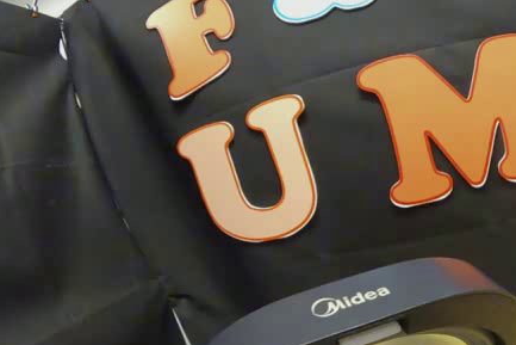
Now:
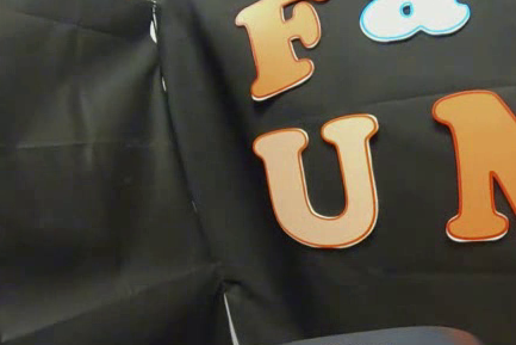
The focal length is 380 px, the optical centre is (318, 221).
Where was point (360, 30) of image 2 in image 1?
[274, 15]
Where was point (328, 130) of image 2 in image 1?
[253, 117]
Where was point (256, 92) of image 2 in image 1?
[174, 91]
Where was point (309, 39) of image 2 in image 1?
[223, 31]
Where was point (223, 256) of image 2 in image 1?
[164, 269]
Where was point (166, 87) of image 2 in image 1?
[80, 103]
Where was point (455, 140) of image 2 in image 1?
[384, 106]
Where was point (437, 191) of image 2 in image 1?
[374, 160]
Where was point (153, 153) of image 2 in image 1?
[75, 170]
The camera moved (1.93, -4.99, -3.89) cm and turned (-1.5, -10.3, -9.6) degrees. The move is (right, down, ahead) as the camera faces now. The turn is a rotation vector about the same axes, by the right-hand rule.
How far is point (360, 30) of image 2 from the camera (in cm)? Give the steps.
Same point in image 1: (274, 15)
Lens distortion: too large to triangulate
Depth by eye ≈ 76.0 cm
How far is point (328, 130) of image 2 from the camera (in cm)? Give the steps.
Same point in image 1: (253, 117)
Lens distortion: too large to triangulate
Depth by eye ≈ 83.4 cm
